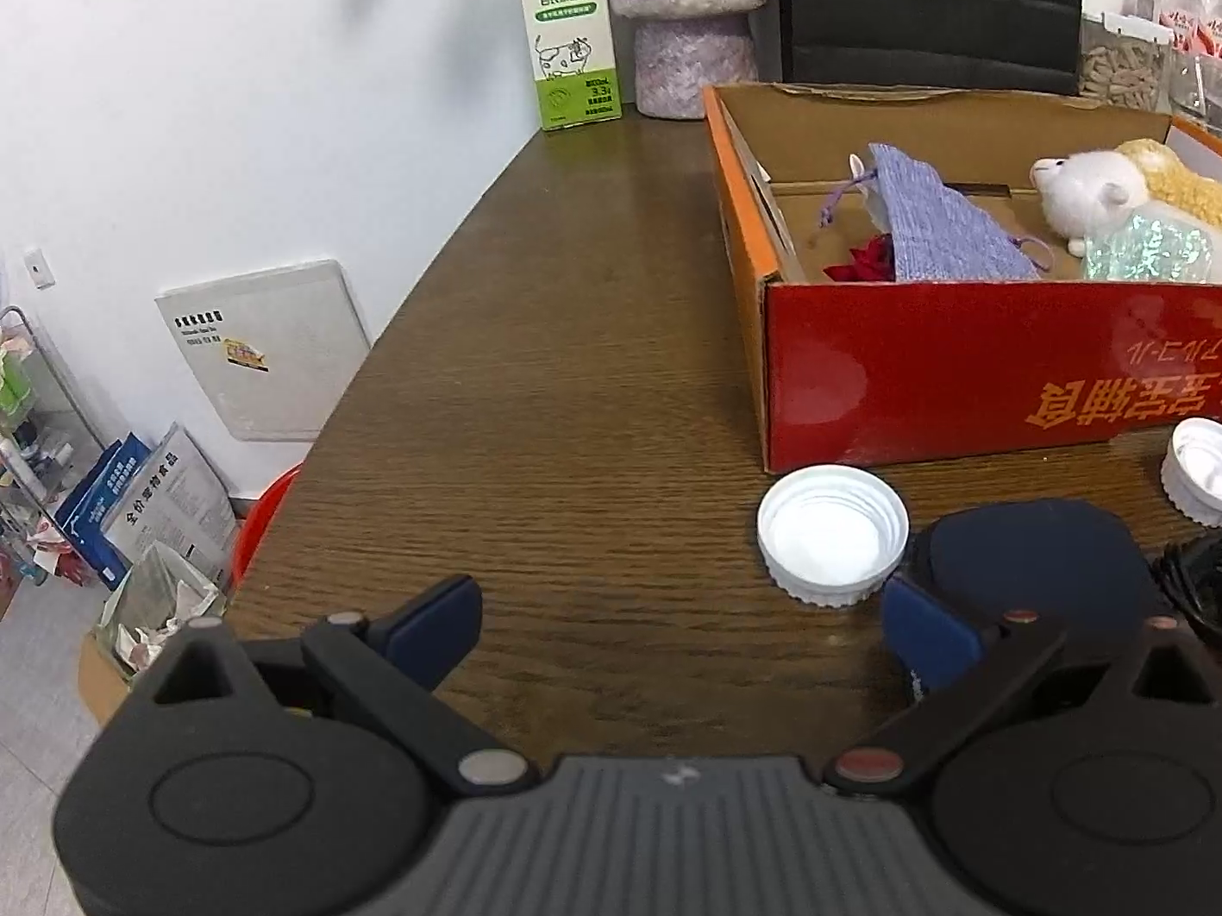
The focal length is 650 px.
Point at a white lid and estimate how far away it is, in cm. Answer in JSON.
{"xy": [833, 535], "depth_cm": 16.6}
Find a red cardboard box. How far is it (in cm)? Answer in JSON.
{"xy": [1036, 379], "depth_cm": 17.4}
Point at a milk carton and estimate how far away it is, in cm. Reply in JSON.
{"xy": [566, 9], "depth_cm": 45.6}
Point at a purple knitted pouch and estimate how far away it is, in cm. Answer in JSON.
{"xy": [941, 224], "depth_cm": 24.3}
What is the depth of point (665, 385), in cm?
24.5
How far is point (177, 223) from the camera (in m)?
0.709
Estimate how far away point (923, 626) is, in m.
0.114
